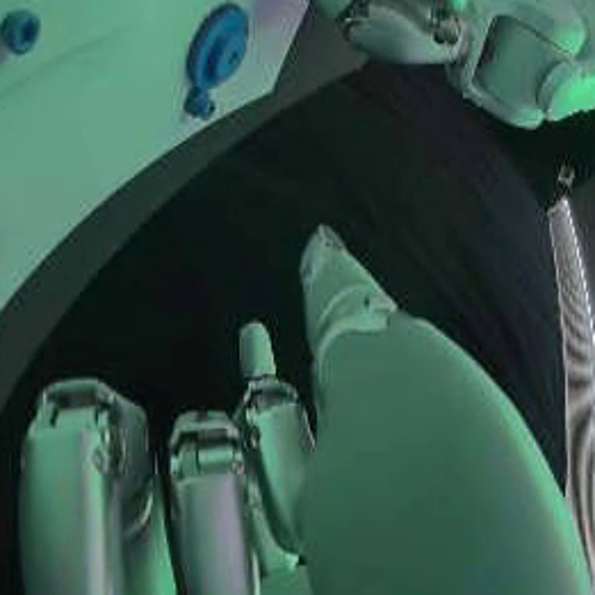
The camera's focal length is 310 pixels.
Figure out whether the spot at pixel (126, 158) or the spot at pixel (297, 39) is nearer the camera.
the spot at pixel (126, 158)
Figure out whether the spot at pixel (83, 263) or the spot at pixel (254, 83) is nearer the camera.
the spot at pixel (83, 263)
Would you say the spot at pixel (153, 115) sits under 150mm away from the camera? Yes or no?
No.
